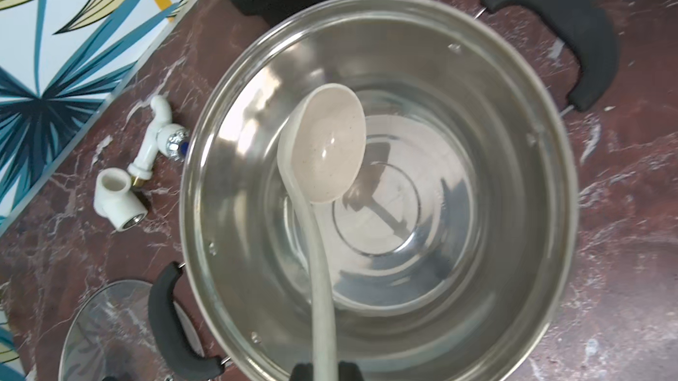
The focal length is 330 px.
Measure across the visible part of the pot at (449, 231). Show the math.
Physical span ≈ 25.7 cm
Edge pixels: (187, 158), (572, 253)
Span in the image = sqrt((572 - 187)^2 + (253 - 158)^2) = 397 px
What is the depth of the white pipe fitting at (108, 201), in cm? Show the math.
Physical span ≈ 5.2 cm
Edge pixels: (94, 209), (131, 191)
Span in the image = sqrt((131 - 94)^2 + (209 - 191)^2) = 41 px
Distance from the camera = focal length * physical span / span in the image = 330 * 5.2 / 41 = 41.9 cm
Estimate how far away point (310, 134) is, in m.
0.25
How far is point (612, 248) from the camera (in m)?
0.26
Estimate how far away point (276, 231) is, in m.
0.31
